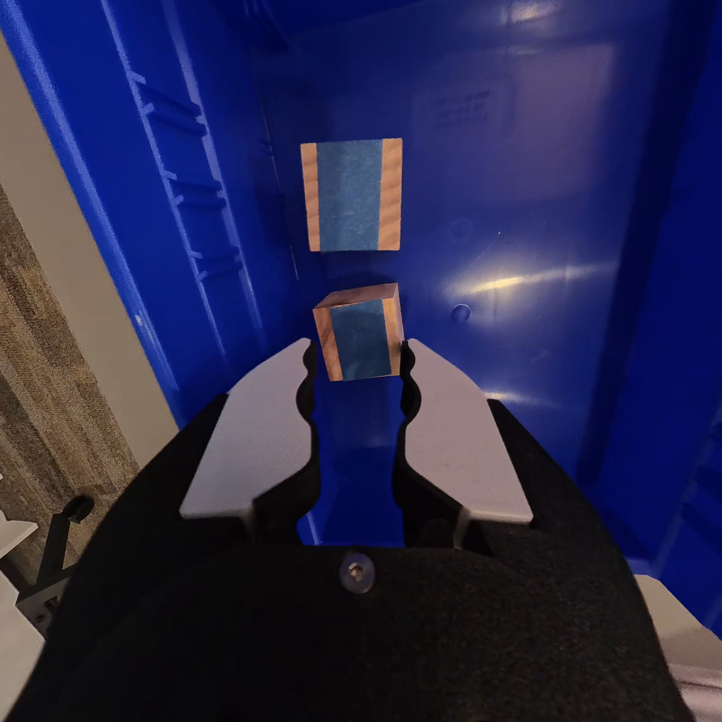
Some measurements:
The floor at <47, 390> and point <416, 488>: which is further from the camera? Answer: floor at <47, 390>
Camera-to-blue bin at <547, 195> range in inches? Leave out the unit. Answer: 5.7
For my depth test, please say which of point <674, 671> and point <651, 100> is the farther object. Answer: point <674, 671>
